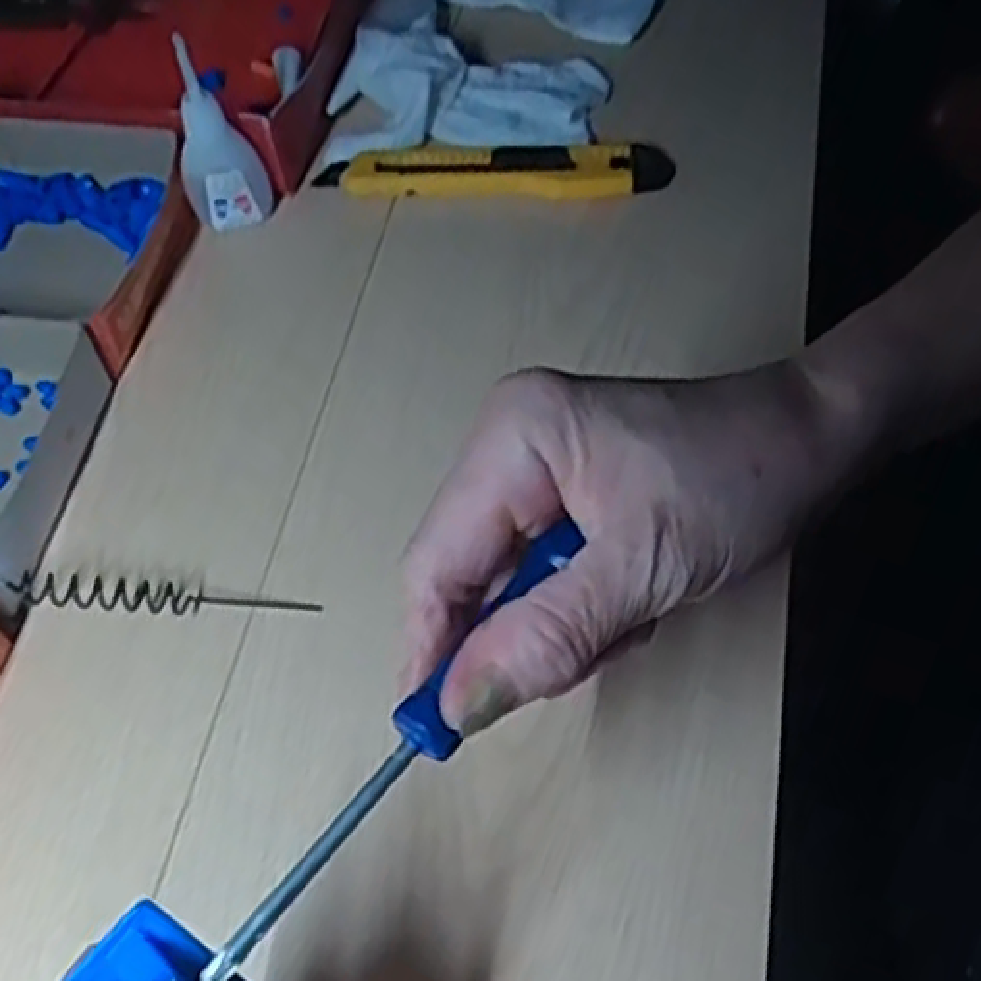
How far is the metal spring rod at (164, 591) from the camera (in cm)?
40.5
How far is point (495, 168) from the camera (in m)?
0.521
